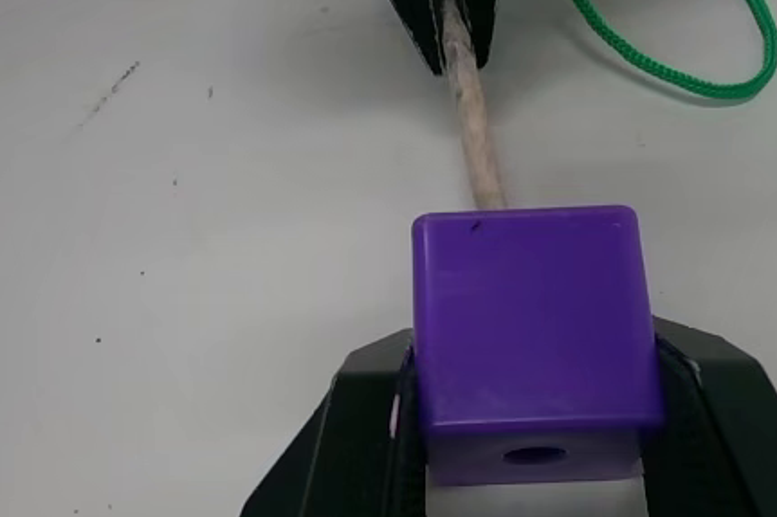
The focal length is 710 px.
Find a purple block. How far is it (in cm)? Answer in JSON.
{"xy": [530, 339], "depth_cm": 8.1}
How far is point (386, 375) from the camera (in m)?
0.077
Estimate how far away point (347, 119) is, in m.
0.128
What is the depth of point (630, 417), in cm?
7.7
